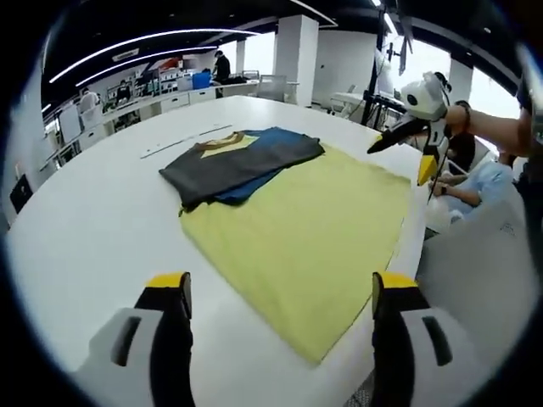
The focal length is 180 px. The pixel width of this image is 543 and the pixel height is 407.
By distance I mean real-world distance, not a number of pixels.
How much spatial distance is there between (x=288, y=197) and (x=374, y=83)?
89.7 cm

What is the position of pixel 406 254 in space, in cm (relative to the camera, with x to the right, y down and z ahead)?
(16.9, 7.3, 18.4)

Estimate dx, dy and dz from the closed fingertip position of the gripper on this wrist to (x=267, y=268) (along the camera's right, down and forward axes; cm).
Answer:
(-0.9, 2.0, 4.9)

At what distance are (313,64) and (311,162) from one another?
490.3 centimetres

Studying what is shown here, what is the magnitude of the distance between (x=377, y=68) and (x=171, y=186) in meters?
0.889

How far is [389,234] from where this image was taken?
0.692 feet

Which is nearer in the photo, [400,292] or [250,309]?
[400,292]

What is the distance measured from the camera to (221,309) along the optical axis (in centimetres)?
13.5

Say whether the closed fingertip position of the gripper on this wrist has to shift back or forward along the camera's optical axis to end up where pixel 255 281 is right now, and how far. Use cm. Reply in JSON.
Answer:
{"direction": "forward", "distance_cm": 3.6}

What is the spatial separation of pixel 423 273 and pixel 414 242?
0.159ft

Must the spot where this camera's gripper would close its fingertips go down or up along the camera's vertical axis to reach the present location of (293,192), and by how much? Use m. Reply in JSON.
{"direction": "up", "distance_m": 0.061}

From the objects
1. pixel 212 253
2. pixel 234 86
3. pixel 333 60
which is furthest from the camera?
pixel 333 60

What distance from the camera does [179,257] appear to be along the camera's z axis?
0.172 metres

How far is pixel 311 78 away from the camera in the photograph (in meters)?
3.937

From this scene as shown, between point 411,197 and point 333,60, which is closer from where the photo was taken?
point 411,197

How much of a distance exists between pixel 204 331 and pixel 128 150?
0.569 m

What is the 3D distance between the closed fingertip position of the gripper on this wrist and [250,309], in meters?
0.056

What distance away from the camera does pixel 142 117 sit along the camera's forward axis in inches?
123.93

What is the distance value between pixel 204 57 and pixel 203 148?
647.0cm

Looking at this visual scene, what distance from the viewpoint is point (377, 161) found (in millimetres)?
384

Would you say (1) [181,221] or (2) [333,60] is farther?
(2) [333,60]

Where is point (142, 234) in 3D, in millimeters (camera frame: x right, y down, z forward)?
(-184, 47, 187)

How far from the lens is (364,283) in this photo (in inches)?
6.26

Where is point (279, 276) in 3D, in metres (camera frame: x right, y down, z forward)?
(0.000, 0.077, 0.166)

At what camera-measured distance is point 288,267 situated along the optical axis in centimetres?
17.5

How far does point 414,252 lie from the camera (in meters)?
0.186

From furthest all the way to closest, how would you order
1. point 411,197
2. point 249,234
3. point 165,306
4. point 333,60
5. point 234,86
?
point 333,60, point 234,86, point 411,197, point 249,234, point 165,306
